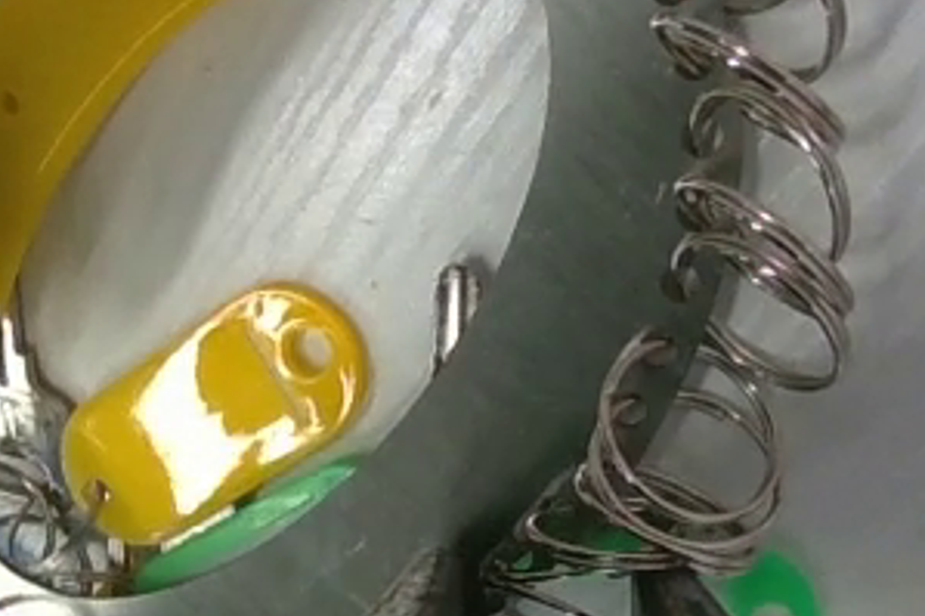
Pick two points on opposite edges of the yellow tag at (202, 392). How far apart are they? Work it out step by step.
Physical span: about 2.1 cm
Opposite edges: (170, 343), (261, 480)
Apparent span = sqrt((261 - 170)^2 + (480 - 343)^2) = 164 px
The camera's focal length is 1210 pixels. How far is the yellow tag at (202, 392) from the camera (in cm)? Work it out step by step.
Depth = focal length * physical span / apparent span = 1210 * 2.1 / 164 = 15.5 cm
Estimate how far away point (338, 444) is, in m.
0.156
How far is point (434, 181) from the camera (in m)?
0.142
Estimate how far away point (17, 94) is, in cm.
14.4
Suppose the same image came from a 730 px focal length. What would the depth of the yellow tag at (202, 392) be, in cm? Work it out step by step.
Depth = focal length * physical span / apparent span = 730 * 2.1 / 164 = 9.3 cm
